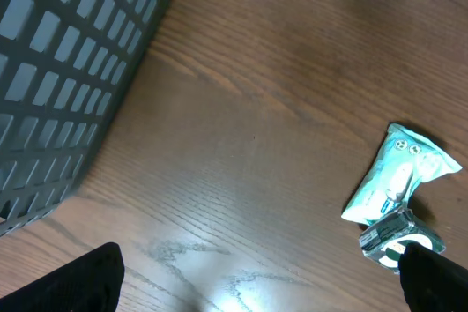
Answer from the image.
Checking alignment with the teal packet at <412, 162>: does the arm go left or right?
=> right
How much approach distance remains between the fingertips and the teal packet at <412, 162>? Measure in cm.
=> 20.7
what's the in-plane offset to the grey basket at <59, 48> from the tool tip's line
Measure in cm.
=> left 14.0, up 5.5
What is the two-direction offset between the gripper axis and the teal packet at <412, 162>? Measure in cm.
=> right 16.8, down 6.8
